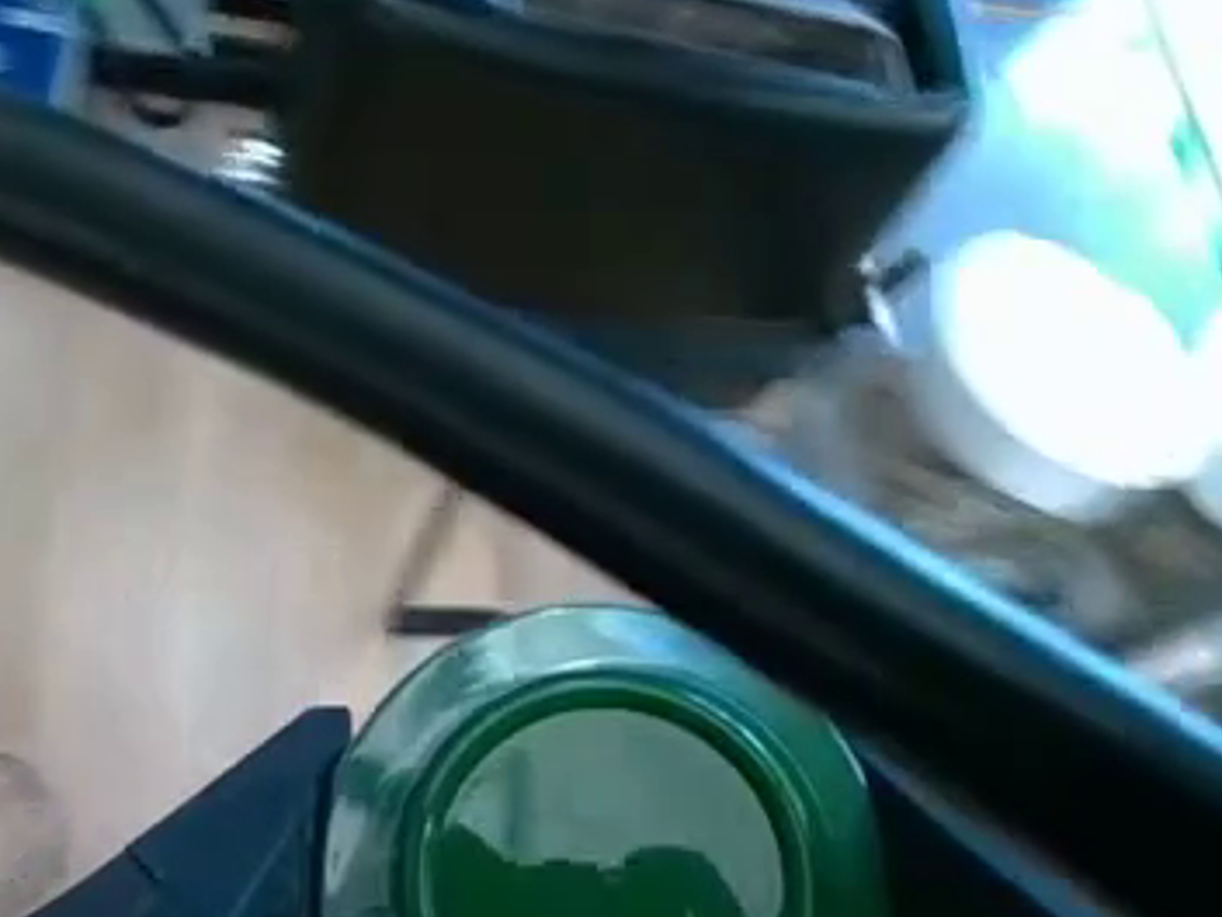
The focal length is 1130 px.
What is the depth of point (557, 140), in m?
0.348
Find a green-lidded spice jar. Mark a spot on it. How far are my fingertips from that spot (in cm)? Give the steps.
Where the fingertips would meet: pixel (590, 758), depth ≈ 10.9 cm
Green-lidded spice jar: pixel (605, 890), depth ≈ 8.1 cm
Forward = object depth − fingertip depth = 8.1 − 10.9 = -2.8 cm
Right of the fingertips ≈ -0.2 cm
Down from the fingertips ≈ 0.5 cm
Total distance = √(forward² + right² + down²) = √((-2.8)² + (-0.2)² + 0.5²) = 2.9 cm
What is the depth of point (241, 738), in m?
0.377
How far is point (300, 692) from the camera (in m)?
0.389
